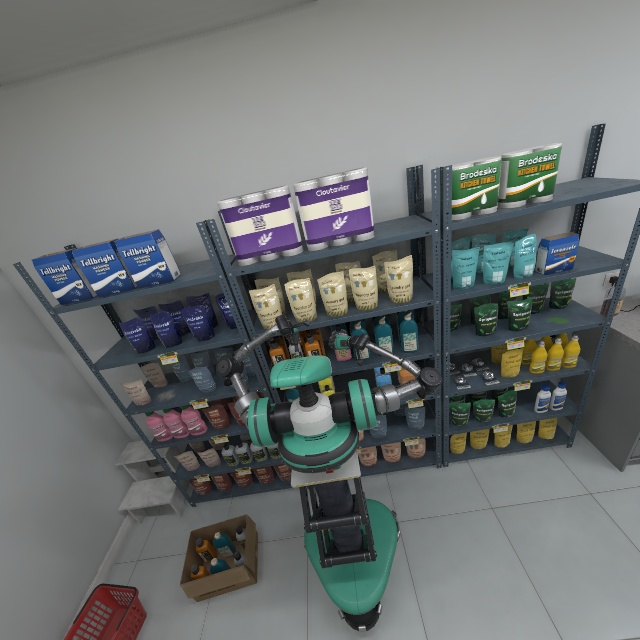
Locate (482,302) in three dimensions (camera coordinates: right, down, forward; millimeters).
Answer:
(969, -104, 1731)

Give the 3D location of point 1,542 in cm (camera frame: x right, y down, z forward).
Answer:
(-160.0, 111.8, 145.9)

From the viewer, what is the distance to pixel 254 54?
1286 millimetres

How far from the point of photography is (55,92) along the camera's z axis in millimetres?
1324

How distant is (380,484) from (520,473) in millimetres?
956

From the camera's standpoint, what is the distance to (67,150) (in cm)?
143.2

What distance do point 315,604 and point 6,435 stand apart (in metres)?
1.93

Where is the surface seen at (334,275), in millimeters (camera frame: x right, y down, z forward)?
(73, -224, 1463)

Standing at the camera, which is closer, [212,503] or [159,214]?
[159,214]

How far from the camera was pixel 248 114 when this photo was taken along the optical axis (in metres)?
1.39

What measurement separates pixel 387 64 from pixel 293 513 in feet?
8.85

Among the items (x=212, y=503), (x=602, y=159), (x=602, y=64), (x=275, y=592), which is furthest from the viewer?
(x=212, y=503)

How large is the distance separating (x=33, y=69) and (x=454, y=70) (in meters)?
1.84

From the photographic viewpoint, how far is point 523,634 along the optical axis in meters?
1.38

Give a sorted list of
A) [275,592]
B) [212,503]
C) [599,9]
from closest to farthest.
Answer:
1. [599,9]
2. [275,592]
3. [212,503]

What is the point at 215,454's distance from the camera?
6.821ft

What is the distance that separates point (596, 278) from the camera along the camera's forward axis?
1859mm

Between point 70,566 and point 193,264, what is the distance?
1.97m

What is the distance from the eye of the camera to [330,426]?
112.3cm

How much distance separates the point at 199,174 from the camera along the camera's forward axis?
4.926 feet

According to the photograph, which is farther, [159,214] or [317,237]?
[159,214]

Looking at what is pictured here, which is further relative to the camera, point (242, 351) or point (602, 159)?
point (602, 159)

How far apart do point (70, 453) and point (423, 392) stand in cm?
223.4
